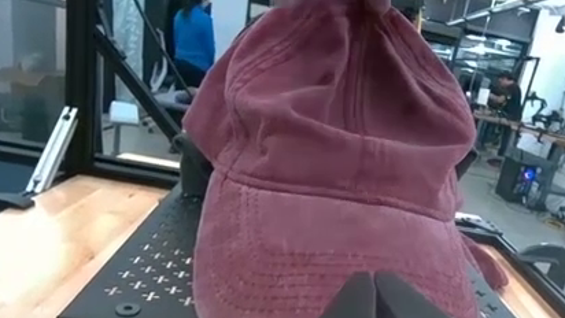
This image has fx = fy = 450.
- Horizontal alignment with the hat at (329,124) requires moving which way, left or right? Use a full sentence.
- In the photo, the hat at (329,124) is found to the left of the gripper.
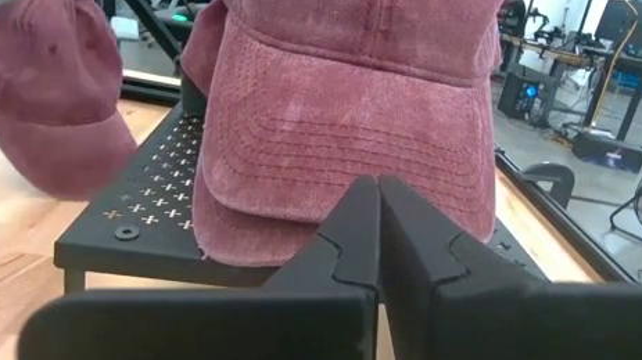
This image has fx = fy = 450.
- Horizontal alignment with the hat at (43,85) requires moving which way, left or right? Use a full sentence.
- In the photo, the hat at (43,85) is found to the left of the gripper.
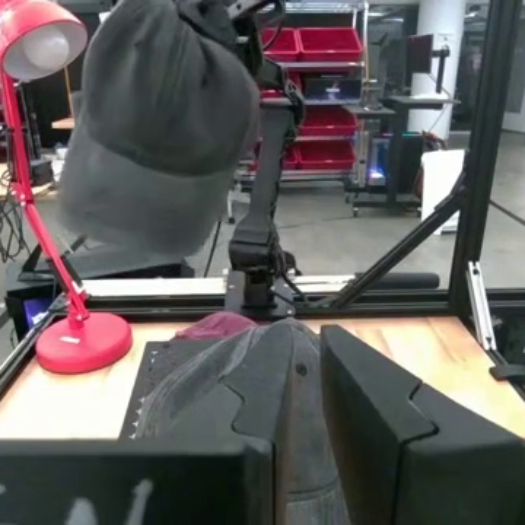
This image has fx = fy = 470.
- Horizontal alignment with the grey hat at (166,118) requires moving which way, left or right? Use a full sentence.
- In the photo, the grey hat at (166,118) is found to the left of the gripper.
